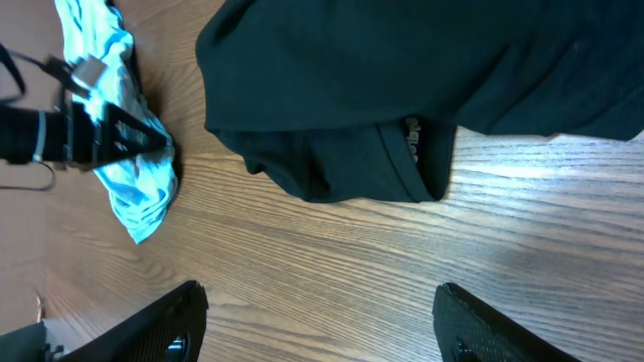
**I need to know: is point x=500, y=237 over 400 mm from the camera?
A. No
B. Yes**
A

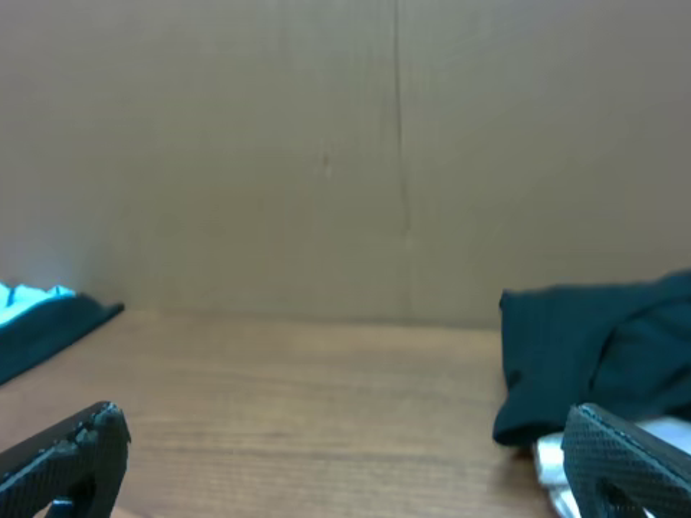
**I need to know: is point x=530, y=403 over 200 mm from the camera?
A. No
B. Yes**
B

